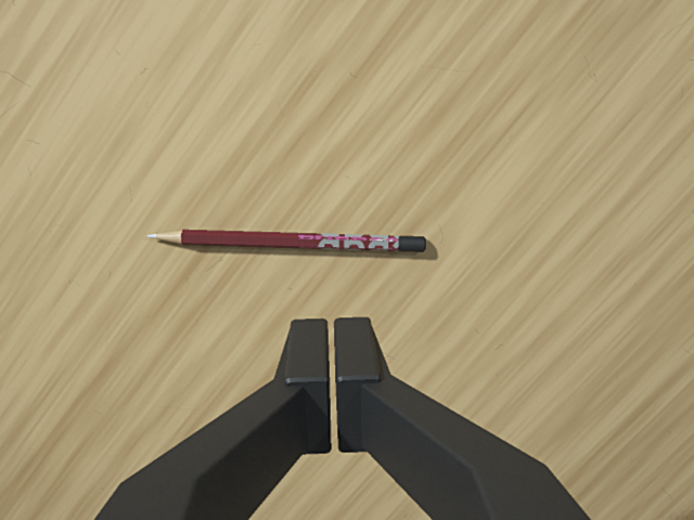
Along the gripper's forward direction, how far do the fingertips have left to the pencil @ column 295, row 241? 15.4 centimetres
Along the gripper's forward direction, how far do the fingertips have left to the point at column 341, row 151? 16.6 centimetres
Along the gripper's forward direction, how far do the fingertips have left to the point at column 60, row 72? 17.7 centimetres
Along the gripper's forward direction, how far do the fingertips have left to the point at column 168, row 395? 15.2 centimetres
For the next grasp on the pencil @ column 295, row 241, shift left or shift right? left
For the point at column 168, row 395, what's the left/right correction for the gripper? left: 8.3 centimetres
